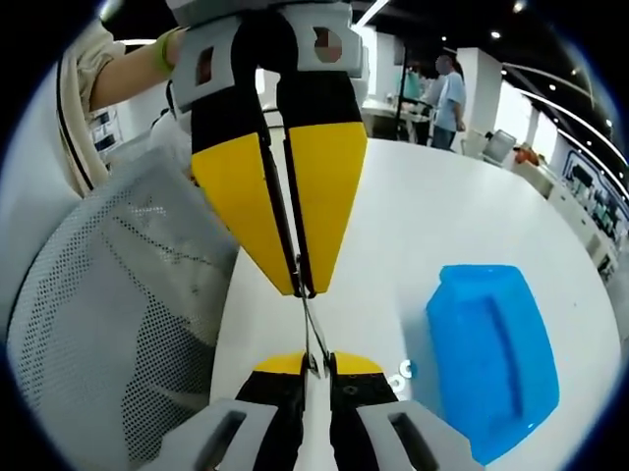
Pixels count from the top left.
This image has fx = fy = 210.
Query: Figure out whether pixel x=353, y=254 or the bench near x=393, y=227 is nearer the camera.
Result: The closer one is pixel x=353, y=254.
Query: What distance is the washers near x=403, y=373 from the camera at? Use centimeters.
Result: I'd estimate 14.1 cm.
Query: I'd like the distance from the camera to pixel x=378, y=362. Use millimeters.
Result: 150 mm from the camera.
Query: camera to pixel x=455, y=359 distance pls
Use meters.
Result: It's 0.118 m away.
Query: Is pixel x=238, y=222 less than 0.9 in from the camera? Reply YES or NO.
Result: NO
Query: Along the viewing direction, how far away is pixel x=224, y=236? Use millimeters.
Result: Approximately 234 mm.
